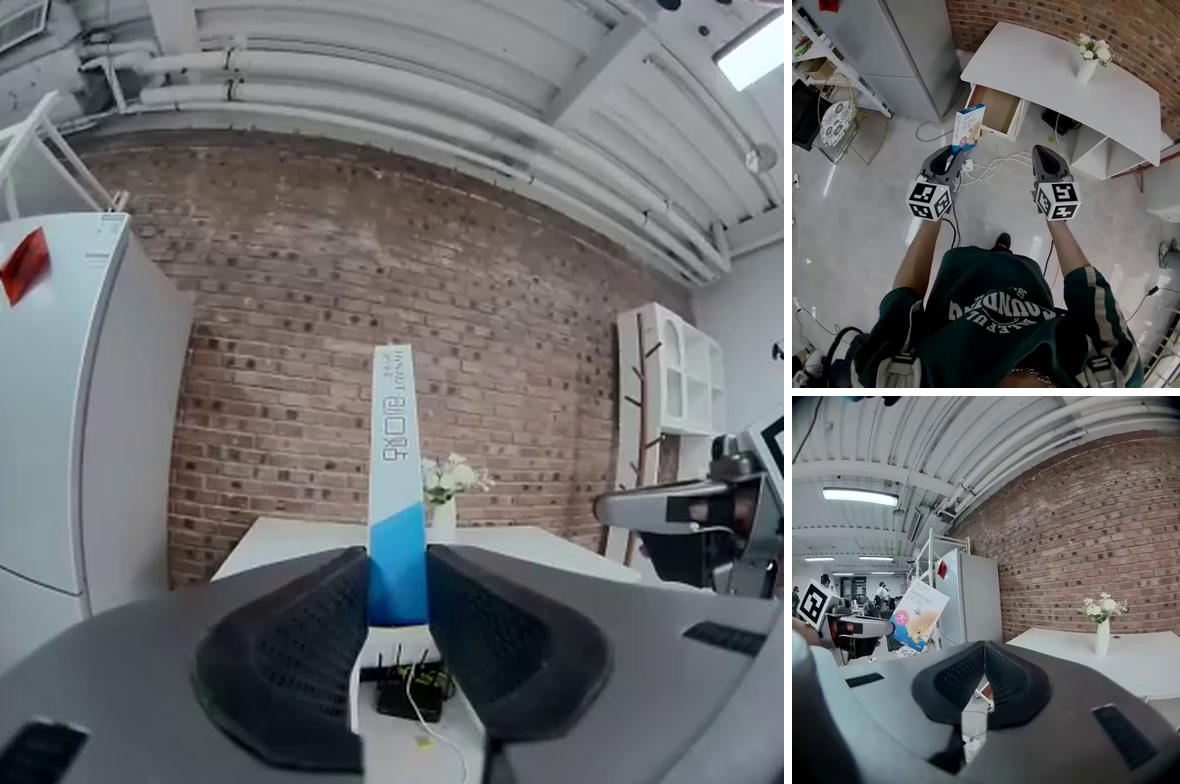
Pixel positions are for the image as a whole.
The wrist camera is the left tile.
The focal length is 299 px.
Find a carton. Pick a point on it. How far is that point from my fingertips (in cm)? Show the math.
Where the fingertips would meet: pixel (421, 538), depth ≈ 11.0 cm
Carton: pixel (396, 487), depth ≈ 12.1 cm
Forward = object depth - fingertip depth = 12.1 - 11.0 = 1.1 cm
Right of the fingertips ≈ -1.0 cm
Down from the fingertips ≈ -1.8 cm
Straight-line distance = √(forward² + right² + down²) = √(1.1² + (-1.0)² + (-1.8)²) = 2.3 cm
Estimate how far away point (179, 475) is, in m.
0.977
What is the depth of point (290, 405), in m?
1.112
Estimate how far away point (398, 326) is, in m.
1.255
